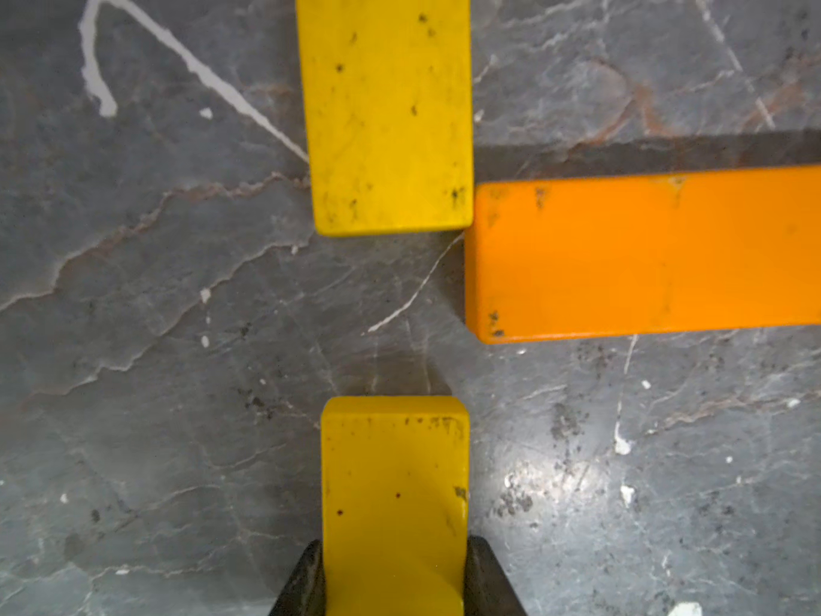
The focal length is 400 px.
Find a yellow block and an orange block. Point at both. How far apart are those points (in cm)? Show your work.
Yellow block: at (397, 442), depth: about 7.3 cm
Orange block: at (791, 245), depth: about 7.5 cm
Offset in the image plane: about 8.1 cm
Depth offset = 7.5 - 7.3 = 0.2 cm
Total distance = sqrt(offset in the image plane^2 + depth offset^2) = sqrt(8.1^2 + 0.2^2) = 8.1 cm
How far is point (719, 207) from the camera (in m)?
0.074
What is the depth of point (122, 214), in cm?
8.6
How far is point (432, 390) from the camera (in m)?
0.093
